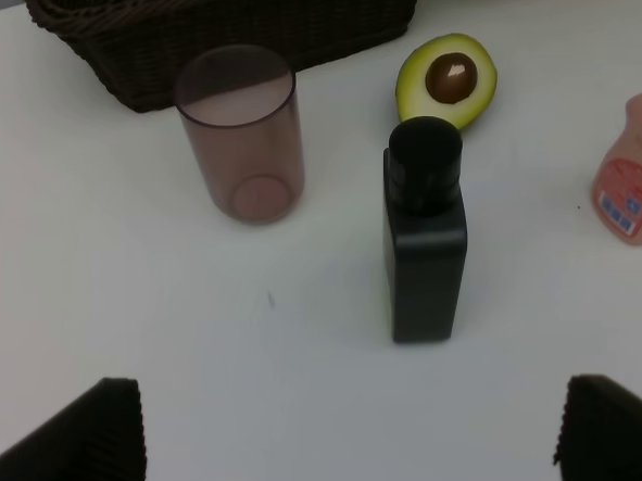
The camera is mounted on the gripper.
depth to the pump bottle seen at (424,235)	11.5 inches
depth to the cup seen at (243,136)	13.7 inches
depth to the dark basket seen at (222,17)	17.6 inches
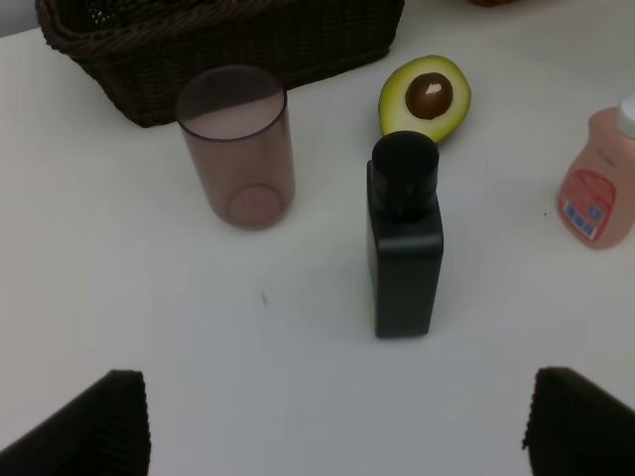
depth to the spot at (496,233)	16.9 inches
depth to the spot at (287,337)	15.1 inches
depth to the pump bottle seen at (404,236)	11.6 inches
